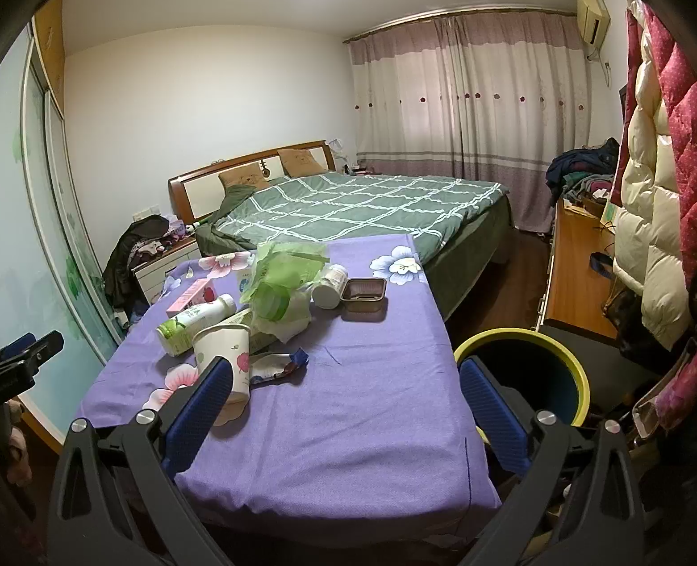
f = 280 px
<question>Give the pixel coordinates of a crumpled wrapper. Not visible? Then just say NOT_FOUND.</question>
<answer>(277,368)</answer>
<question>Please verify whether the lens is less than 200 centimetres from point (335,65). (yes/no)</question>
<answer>no</answer>
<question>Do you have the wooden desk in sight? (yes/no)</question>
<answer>yes</answer>
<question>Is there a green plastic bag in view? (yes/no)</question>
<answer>yes</answer>
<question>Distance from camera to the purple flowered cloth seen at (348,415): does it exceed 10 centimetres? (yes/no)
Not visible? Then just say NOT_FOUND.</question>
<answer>yes</answer>
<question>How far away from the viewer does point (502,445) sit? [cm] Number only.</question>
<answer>7</answer>
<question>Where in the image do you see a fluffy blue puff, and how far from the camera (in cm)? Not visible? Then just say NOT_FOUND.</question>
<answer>NOT_FOUND</answer>
